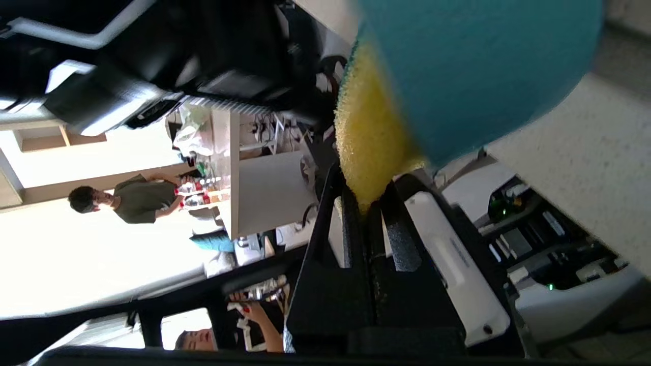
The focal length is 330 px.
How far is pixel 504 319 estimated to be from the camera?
382mm

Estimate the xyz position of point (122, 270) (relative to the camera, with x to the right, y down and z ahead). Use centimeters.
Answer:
(-197.5, 84.6, 318.2)

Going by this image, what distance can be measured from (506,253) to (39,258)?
3.64 meters

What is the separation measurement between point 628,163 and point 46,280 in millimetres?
3845

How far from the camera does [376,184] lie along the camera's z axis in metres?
0.10

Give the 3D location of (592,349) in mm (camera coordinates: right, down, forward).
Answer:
(877, 547, 1076)

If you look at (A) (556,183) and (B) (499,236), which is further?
(B) (499,236)

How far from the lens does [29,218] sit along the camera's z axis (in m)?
2.96

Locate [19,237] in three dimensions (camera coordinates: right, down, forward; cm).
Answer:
(-270.3, 47.3, 288.6)

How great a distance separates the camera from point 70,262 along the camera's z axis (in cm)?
297.9

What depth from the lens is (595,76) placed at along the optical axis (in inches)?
10.10

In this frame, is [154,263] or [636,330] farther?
[154,263]

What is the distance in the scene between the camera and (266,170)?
7.135ft

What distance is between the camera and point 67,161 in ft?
10.98

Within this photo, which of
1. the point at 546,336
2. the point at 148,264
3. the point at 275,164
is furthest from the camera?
the point at 148,264

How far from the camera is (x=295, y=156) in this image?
2.35 m

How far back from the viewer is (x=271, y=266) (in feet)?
0.79

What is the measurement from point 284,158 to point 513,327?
2009 mm

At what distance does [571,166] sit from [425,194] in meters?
0.19

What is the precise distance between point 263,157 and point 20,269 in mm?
2452

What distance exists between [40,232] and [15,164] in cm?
74.1

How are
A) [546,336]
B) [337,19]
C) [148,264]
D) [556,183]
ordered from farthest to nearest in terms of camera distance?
[148,264], [546,336], [337,19], [556,183]

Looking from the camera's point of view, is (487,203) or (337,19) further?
(487,203)
